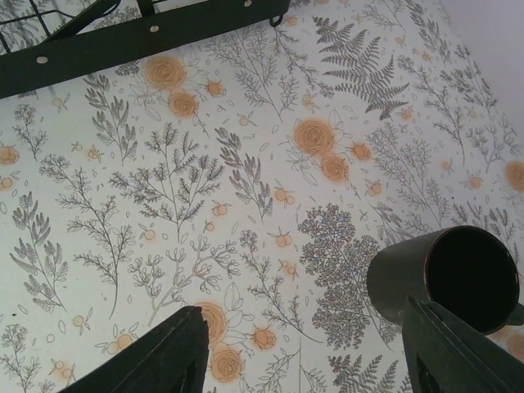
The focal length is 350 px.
Hooking the black cup and towing it rightward across the picture would take it which way, away from the centre or toward the centre?
Away from the centre
The rack at 62,55 lands on which side, right or left, if the image is flipped side-to-side?
Right
To centre the black cup in the photo, should the camera be panned right or left?
Right
Would turning the camera left swing it toward or away from the rack at 62,55?
Toward
